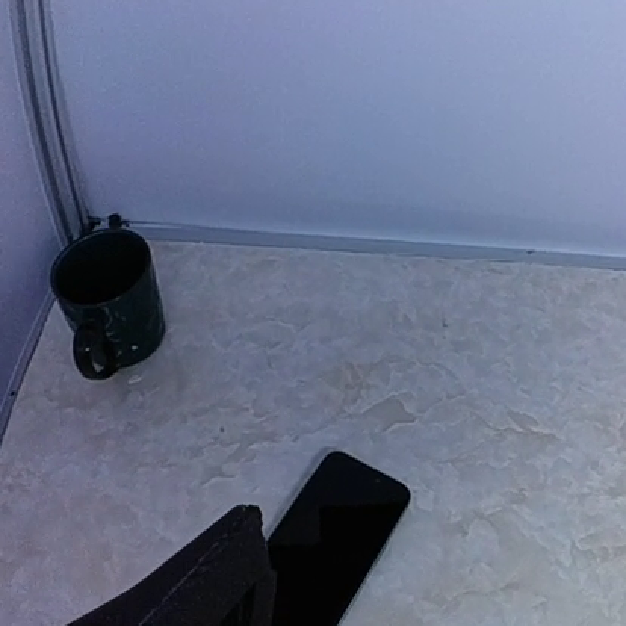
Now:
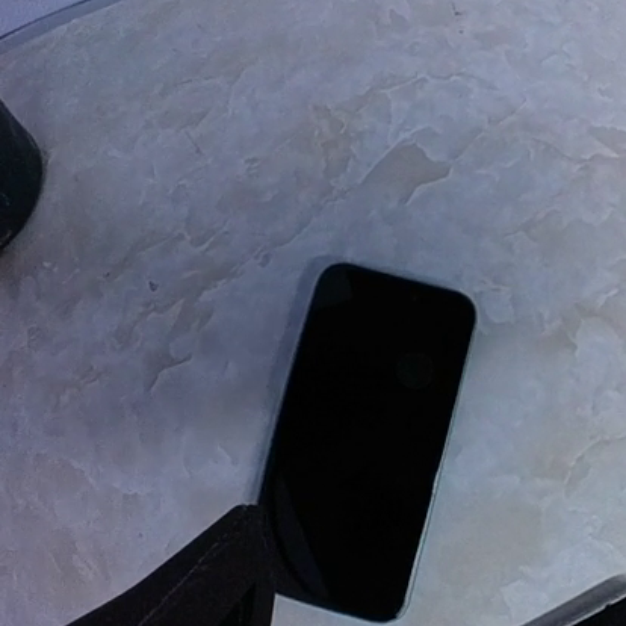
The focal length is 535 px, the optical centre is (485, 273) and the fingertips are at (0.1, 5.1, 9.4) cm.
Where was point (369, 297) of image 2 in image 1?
[351, 474]
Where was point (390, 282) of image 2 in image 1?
[366, 469]
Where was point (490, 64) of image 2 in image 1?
[456, 361]
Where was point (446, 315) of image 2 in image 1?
[392, 494]
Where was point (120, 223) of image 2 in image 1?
[209, 386]
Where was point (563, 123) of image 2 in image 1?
[492, 405]
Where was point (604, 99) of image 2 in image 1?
[523, 395]
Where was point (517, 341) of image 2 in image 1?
[431, 522]
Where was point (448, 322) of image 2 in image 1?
[392, 498]
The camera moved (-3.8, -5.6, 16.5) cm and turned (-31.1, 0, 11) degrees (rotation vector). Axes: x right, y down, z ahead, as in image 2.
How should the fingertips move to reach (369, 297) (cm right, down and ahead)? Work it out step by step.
In image 1: (351, 474)
Lens distortion: too large to triangulate
Depth by eye ≈ 22.4 cm
Right of the camera = (x - centre x) · depth / focal length = (369 - 485) · 22.4 / 535 = -4.9 cm
Down from the camera = (y - centre y) · depth / focal length = (297 - 273) · 22.4 / 535 = 1.0 cm
From the fingertips = (right, down, depth) - fingertips = (-4.9, 1.0, 22.4) - (0.1, 5.1, 9.4) = (-5.0, -4.1, 13.0) cm
Is that point where the fingertips would close? no
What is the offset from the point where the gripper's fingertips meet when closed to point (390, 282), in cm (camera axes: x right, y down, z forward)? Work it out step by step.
In image 1: (366, 469)
Lens distortion: too large to triangulate
Depth by eye ≈ 22.6 cm
Right of the camera = (x - centre x) · depth / focal length = (390 - 485) · 22.6 / 535 = -4.0 cm
Down from the camera = (y - centre y) · depth / focal length = (282 - 273) · 22.6 / 535 = 0.4 cm
From the fingertips = (right, down, depth) - fingertips = (-4.0, 0.4, 22.6) - (0.1, 5.1, 9.4) = (-4.1, -4.7, 13.2) cm
Is that point where the fingertips would close? no
